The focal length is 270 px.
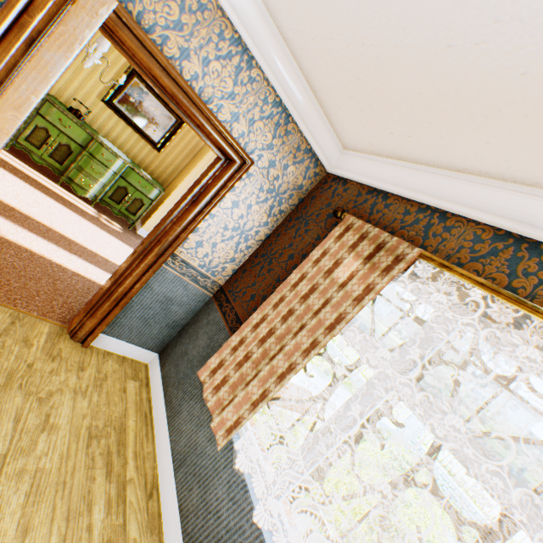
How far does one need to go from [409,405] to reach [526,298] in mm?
815

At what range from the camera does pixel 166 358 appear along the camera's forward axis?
3.02 metres

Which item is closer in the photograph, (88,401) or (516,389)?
(88,401)

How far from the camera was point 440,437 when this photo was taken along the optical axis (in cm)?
138

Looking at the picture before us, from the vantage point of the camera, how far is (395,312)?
70.3 metres

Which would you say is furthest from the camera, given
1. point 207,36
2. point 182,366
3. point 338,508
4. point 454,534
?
point 454,534

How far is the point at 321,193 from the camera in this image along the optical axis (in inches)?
112

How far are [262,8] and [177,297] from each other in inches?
101

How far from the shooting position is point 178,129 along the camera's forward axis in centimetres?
636

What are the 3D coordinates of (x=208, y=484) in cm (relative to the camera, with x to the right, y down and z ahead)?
(-44, 150, 191)

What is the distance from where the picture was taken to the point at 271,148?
2.58 m

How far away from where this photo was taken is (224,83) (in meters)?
2.18

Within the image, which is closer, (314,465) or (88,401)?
(314,465)

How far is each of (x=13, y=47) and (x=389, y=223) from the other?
106 inches

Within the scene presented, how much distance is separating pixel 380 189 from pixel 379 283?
3.33 feet

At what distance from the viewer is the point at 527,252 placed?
1456 mm

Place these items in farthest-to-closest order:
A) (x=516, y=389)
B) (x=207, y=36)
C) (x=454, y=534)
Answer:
(x=516, y=389)
(x=454, y=534)
(x=207, y=36)

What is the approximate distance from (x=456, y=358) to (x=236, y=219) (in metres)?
74.1

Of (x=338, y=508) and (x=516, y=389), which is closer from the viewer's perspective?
(x=338, y=508)

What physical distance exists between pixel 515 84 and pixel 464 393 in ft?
243

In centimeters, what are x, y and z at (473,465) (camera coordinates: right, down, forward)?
(93, 89, 124)

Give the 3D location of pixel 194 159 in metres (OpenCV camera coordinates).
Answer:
(-1.90, -2.76, 6.71)

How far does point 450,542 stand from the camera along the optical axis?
7.52 meters
